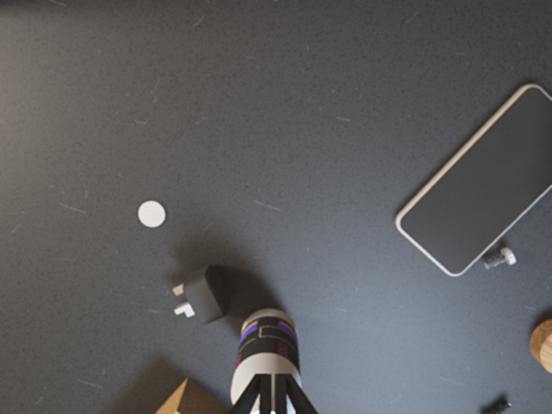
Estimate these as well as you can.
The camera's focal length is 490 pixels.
(1) To center the gripper on the coin at 152,213, go left or right?
A: left B: right
Solution: A: left
(2) to get to the bolt at 499,408, which way does the gripper go and how far on each axis
A: 20.6 centimeters right, 19.1 centimeters up, 27.9 centimeters forward B: 20.6 centimeters left, 19.1 centimeters up, 27.9 centimeters forward C: 20.6 centimeters right, 19.1 centimeters down, 27.9 centimeters forward D: 20.6 centimeters left, 19.1 centimeters down, 27.9 centimeters forward
Solution: C: 20.6 centimeters right, 19.1 centimeters down, 27.9 centimeters forward
(3) Can you confirm the jaws are lined up with the plug at 203,296 to within 4 centimeters?
A: No B: Yes
Solution: A: No
(4) How far does the hand need to go straight ahead to be even with the phone at 485,185?
A: 27.4 centimeters B: 14.4 centimeters C: 52.0 centimeters D: 7.6 centimeters
Solution: A: 27.4 centimeters
(5) Q: lateral offset of the phone at 485,185 from the end effector's fingertips.
A: 17.4 centimeters left B: 17.4 centimeters right
Solution: B: 17.4 centimeters right
(6) Self-check: in my camera frame, up or down to aim at the phone at 485,185?
A: down B: up
Solution: B: up
